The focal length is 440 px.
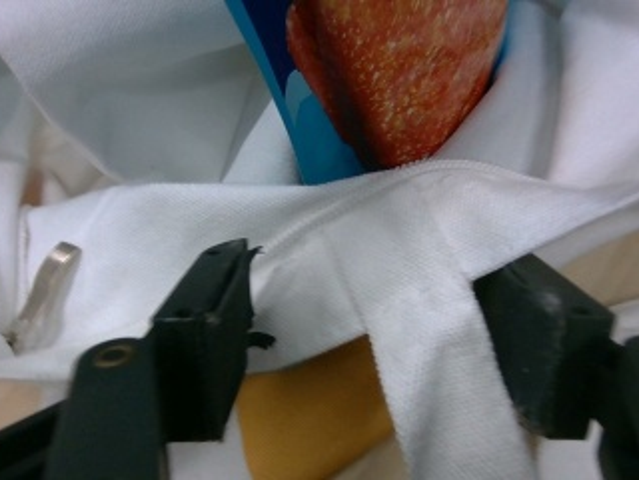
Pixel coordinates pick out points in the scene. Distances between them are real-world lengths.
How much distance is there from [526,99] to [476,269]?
0.07m

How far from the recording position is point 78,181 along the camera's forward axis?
18.7cm

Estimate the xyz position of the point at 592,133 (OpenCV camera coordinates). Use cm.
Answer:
(8.2, -3.2, 12.8)

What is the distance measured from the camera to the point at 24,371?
141 mm

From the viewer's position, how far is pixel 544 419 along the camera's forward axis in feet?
0.24

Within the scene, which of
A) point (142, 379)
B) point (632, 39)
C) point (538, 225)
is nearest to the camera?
point (142, 379)

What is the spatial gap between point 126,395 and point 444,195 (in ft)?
0.23

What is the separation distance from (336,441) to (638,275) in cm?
12.3

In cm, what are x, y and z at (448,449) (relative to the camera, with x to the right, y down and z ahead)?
(2.2, 3.6, 7.3)

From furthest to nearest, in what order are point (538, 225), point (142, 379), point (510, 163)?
point (510, 163)
point (538, 225)
point (142, 379)

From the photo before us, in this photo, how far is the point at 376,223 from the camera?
0.302ft

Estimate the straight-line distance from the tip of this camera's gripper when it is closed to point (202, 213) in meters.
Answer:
0.05

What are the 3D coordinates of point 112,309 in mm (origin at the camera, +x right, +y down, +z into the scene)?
(-71, 24, 150)

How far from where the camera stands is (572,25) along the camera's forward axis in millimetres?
150

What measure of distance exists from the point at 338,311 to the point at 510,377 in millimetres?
36

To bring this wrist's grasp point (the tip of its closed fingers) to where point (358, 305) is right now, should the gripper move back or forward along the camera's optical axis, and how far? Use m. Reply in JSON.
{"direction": "back", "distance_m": 0.027}

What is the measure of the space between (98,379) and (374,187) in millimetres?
63

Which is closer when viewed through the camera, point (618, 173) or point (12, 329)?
point (618, 173)

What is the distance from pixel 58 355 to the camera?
0.15 meters

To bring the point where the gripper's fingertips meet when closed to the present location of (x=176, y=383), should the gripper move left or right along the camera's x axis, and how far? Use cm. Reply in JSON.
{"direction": "left", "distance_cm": 3.6}

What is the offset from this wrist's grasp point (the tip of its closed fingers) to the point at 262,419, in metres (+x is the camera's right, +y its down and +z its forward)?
(-0.031, 0.050, 0.027)

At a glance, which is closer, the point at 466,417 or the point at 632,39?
the point at 466,417

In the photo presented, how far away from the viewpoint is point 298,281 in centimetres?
10.1

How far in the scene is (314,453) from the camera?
13.9 centimetres

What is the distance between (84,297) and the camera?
0.16m

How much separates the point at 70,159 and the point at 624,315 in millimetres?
227

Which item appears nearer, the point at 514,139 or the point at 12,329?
the point at 514,139
